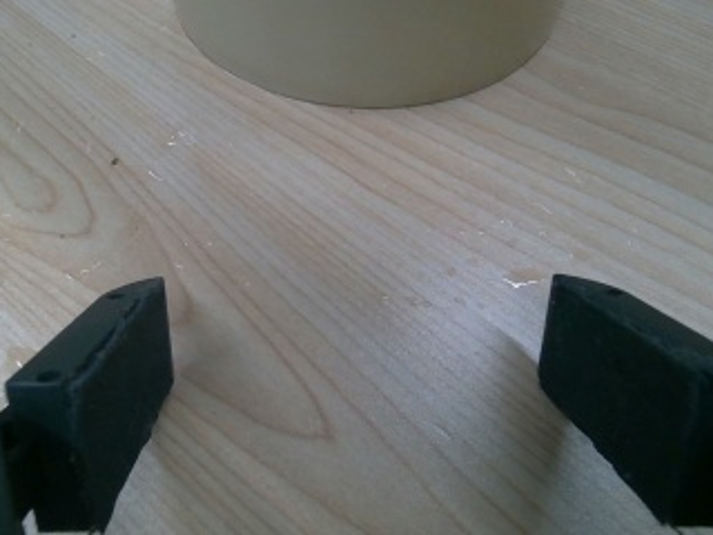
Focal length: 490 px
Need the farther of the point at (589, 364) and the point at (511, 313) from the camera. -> The point at (511, 313).
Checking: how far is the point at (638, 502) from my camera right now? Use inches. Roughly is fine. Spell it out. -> Four inches.
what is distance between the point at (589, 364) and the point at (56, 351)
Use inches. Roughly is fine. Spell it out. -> Three inches.
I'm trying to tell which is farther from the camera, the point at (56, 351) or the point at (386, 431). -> The point at (386, 431).
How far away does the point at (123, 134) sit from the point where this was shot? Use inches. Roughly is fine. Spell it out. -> Five inches.
